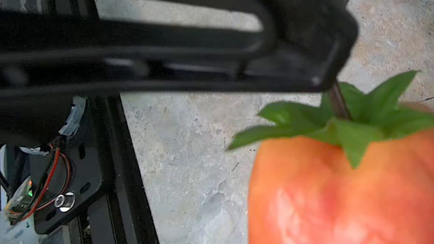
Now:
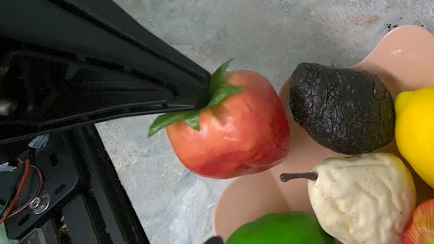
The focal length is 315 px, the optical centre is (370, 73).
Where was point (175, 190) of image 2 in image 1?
[198, 215]
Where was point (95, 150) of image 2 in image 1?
[123, 145]
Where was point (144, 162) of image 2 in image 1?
[169, 172]
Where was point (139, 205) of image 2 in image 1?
[160, 224]
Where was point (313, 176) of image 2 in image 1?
out of view
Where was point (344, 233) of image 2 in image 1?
out of view
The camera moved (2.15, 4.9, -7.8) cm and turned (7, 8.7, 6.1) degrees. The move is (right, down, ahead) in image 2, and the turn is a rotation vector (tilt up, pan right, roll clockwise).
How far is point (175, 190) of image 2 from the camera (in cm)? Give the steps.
Match in image 1: (198, 215)
Lens distortion: small, but non-square pixels can throw off triangulation
Estimated depth ≈ 28.8 cm
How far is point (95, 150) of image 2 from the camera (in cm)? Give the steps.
Match in image 1: (123, 145)
Lens distortion: small, but non-square pixels can throw off triangulation
Estimated depth ≈ 32.4 cm
